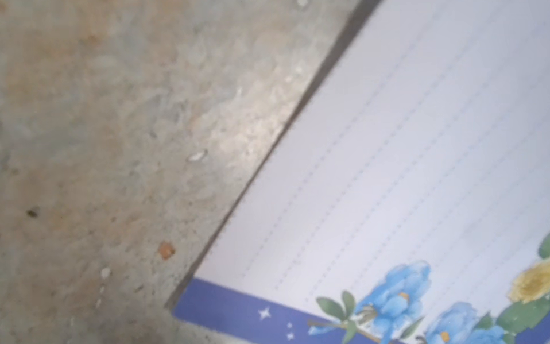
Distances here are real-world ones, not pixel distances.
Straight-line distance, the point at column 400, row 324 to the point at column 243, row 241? around 55mm
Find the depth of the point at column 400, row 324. around 108mm
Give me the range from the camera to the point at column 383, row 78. around 71mm
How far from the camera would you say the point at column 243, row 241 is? around 76mm
